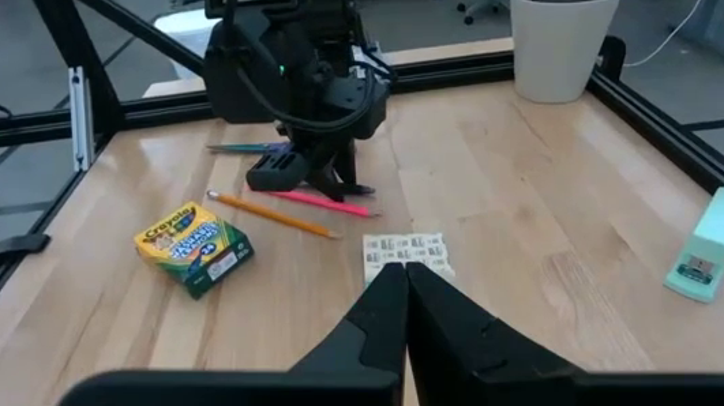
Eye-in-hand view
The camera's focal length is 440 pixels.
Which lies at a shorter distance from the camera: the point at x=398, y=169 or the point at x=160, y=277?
The point at x=160, y=277
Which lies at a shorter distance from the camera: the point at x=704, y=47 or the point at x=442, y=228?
The point at x=442, y=228
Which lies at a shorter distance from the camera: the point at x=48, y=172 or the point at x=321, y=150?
The point at x=321, y=150
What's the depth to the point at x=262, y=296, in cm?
39.2 centimeters
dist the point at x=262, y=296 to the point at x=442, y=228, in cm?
18.5 centimeters
